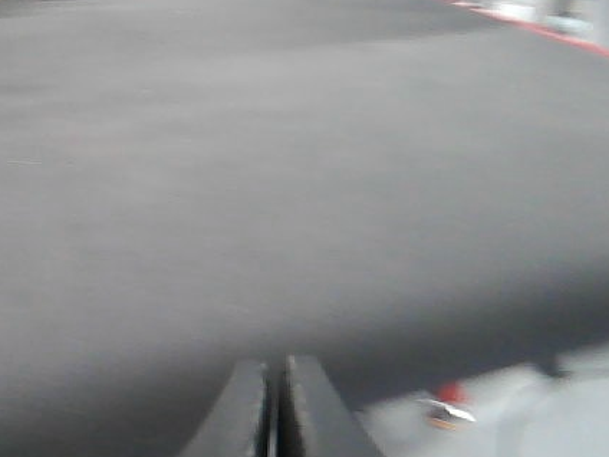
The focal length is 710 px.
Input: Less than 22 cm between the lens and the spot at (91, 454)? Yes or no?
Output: No.
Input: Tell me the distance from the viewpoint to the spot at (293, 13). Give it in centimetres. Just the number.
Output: 114.7
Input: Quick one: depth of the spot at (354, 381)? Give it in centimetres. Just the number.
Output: 41.8
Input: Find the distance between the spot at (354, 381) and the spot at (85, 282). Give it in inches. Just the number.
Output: 6.8
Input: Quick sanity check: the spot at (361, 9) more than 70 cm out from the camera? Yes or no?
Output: Yes.
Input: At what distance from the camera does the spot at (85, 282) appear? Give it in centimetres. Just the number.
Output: 42.7
